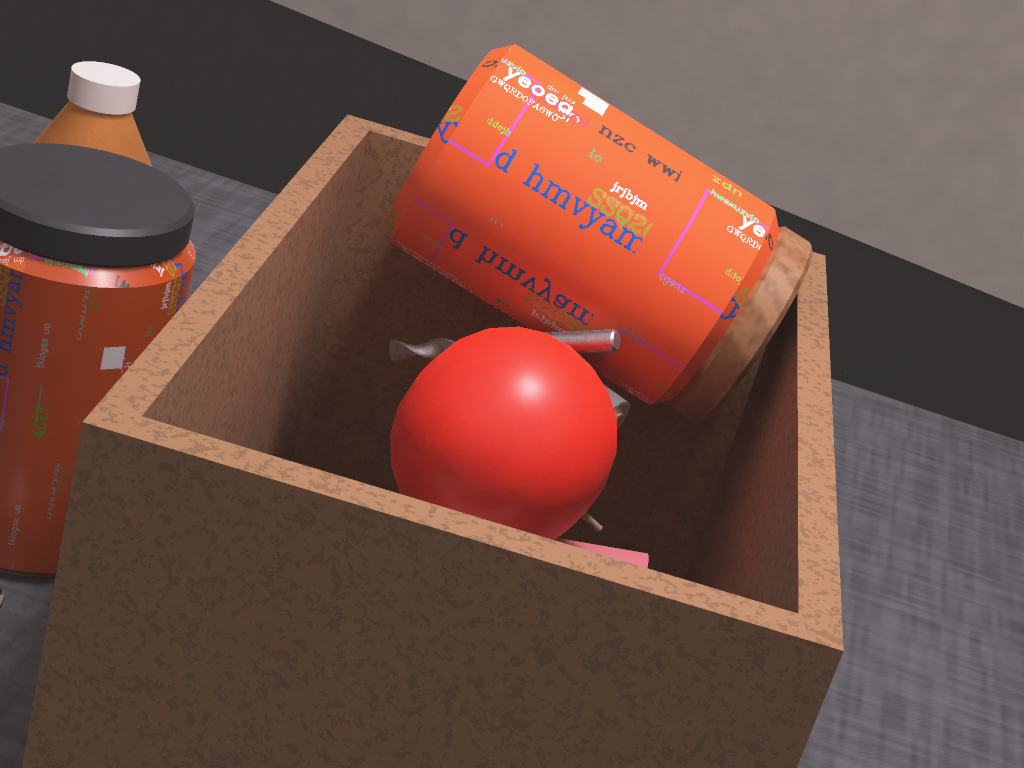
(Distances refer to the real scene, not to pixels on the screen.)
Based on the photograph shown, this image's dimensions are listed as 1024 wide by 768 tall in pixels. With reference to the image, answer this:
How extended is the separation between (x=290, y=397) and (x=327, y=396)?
0.156ft

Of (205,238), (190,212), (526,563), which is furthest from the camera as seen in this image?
(205,238)

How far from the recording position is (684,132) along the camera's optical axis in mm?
3522

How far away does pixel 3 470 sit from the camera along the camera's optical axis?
66.2cm

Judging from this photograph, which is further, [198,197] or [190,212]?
[198,197]

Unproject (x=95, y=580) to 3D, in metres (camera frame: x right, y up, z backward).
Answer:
(-0.110, -0.052, -0.478)

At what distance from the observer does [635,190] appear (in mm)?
637

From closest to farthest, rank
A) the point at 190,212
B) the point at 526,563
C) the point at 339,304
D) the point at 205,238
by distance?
the point at 526,563 → the point at 190,212 → the point at 339,304 → the point at 205,238

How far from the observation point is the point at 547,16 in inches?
141.15

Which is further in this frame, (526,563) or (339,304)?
(339,304)

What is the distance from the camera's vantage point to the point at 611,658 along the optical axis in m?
0.47

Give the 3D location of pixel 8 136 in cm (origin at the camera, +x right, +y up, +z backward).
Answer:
(-29.9, 14.7, -108.1)

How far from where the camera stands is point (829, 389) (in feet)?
1.98

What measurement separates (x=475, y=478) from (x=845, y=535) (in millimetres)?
353

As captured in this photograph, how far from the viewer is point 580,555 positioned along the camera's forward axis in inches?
18.27

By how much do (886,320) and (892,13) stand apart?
59.8cm

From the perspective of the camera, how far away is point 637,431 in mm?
757

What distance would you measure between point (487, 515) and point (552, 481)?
24 mm

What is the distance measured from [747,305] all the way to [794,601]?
0.602 feet

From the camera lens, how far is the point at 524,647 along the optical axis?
46.8 cm

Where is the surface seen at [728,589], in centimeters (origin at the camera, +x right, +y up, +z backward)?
(7.4, -7.0, -62.2)

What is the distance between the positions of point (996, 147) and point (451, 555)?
9.748ft
